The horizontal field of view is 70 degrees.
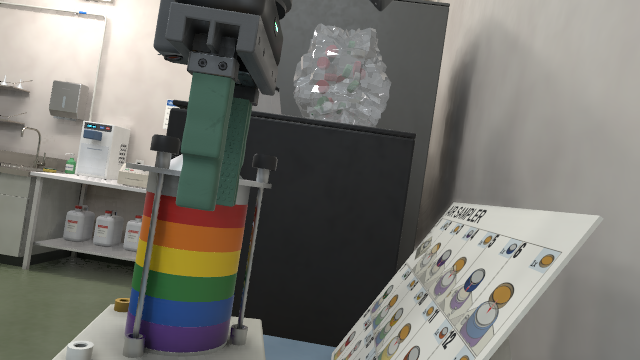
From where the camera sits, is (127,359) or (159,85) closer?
(127,359)

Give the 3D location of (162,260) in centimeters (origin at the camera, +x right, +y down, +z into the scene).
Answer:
(-16.0, 8.2, 46.4)

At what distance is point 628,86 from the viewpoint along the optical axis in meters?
0.62

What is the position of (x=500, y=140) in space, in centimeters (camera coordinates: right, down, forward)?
(45.9, -10.1, 116.2)

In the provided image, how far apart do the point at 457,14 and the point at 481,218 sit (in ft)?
6.05

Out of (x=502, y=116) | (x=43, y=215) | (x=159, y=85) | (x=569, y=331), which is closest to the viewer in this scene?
(x=569, y=331)

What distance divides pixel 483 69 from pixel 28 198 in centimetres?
372.8

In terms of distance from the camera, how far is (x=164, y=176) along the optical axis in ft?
1.54

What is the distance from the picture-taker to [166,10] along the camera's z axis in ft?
0.89

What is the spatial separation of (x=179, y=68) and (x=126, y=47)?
22.62 inches

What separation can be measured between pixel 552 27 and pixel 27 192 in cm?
401.9

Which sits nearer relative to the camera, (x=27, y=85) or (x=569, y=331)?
(x=569, y=331)

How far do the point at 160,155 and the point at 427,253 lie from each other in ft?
1.20

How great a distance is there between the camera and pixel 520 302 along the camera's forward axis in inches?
11.60

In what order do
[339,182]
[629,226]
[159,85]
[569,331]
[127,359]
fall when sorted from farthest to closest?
1. [159,85]
2. [339,182]
3. [569,331]
4. [629,226]
5. [127,359]

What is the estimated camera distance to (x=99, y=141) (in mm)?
4107

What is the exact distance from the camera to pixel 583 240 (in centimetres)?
28.4

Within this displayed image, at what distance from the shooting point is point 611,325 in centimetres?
58.0

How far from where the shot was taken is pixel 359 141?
3.062ft

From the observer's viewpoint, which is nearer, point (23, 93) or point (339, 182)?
point (339, 182)

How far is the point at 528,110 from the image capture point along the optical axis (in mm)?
993

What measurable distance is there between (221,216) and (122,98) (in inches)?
174.53

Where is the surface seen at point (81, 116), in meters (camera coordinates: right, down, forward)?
(-2.303, -0.613, 4.410)
